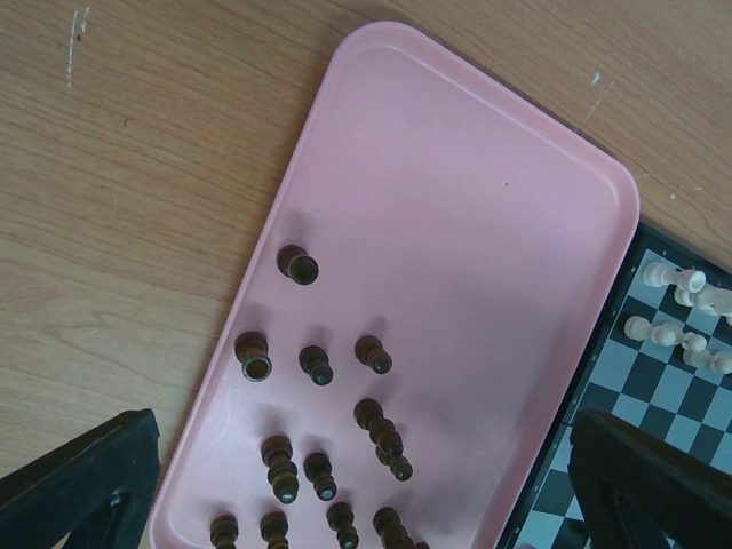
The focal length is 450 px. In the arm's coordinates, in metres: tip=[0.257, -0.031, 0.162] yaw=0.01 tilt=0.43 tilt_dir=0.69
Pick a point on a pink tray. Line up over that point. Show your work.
Pink tray: at (466, 228)
Going straight down, the gripper lands at: (270, 297)
Offset right in the picture ~ 0.114 m
Offset up in the picture ~ 0.034 m
Picture right, in the arm's axes = (cos(yaw), sin(yaw)) = (cos(0.01), sin(0.01)) = (1.000, 0.010)
Picture up, in the arm's axes = (-sin(yaw), cos(yaw)) = (-0.010, 1.000)
Move = offset right * picture right + offset up * picture up = 0.114 * (1.000, 0.010) + 0.034 * (-0.010, 1.000) = (0.114, 0.035) m
Goal = tip + move = (0.257, -0.031) + (0.114, 0.035) = (0.371, 0.004) m
Distance to move = sqrt(0.114**2 + 0.035**2) = 0.119 m
Lined up already (within 0.02 m)? 0.119 >= 0.02, so no
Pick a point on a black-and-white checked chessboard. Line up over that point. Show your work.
Black-and-white checked chessboard: at (636, 380)
Going straight down, the gripper lands at: (270, 297)
Offset right in the picture ~ 0.249 m
Offset up in the picture ~ -0.074 m
Picture right, in the arm's axes = (cos(yaw), sin(yaw)) = (cos(0.01), sin(0.01)) = (1.000, 0.010)
Picture up, in the arm's axes = (-sin(yaw), cos(yaw)) = (-0.010, 1.000)
Move = offset right * picture right + offset up * picture up = 0.249 * (1.000, 0.010) + (-0.074) * (-0.010, 1.000) = (0.250, -0.072) m
Goal = tip + move = (0.257, -0.031) + (0.250, -0.072) = (0.507, -0.103) m
Distance to move = sqrt(0.250**2 + (-0.072)**2) = 0.260 m
Lined up already (within 0.02 m)? 0.260 >= 0.02, so no
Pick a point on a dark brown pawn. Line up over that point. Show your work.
Dark brown pawn: at (276, 448)
Going straight down, the gripper lands at: (270, 297)
Offset right in the picture ~ -0.001 m
Offset up in the picture ~ -0.081 m
Picture right, in the arm's axes = (cos(yaw), sin(yaw)) = (cos(0.01), sin(0.01)) = (1.000, 0.010)
Picture up, in the arm's axes = (-sin(yaw), cos(yaw)) = (-0.010, 1.000)
Move = offset right * picture right + offset up * picture up = -0.001 * (1.000, 0.010) + (-0.081) * (-0.010, 1.000) = (0.000, -0.081) m
Goal = tip + move = (0.257, -0.031) + (0.000, -0.081) = (0.257, -0.112) m
Distance to move = sqrt(0.000**2 + (-0.081)**2) = 0.081 m
Lined up already (within 0.02 m)? 0.081 >= 0.02, so no
